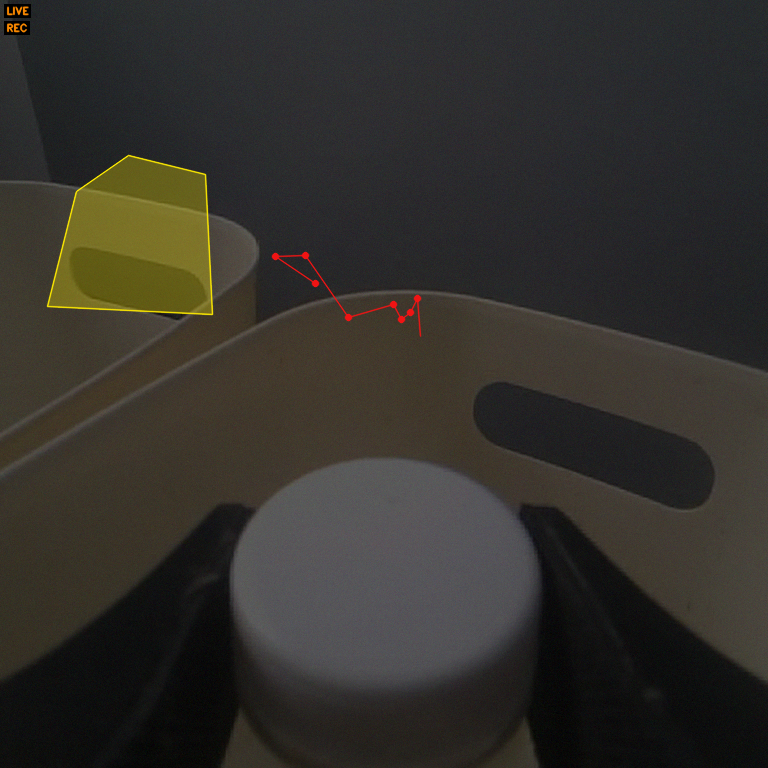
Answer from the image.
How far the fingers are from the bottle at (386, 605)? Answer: About 3.0 cm
